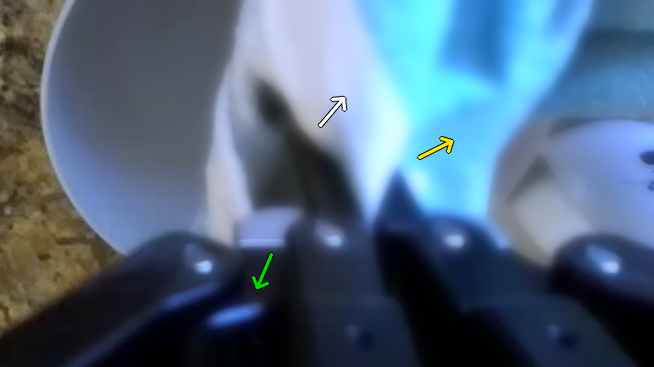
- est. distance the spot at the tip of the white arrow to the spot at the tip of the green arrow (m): 0.036
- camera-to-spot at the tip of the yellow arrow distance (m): 0.161
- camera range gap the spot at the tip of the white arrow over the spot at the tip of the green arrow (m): 0.021
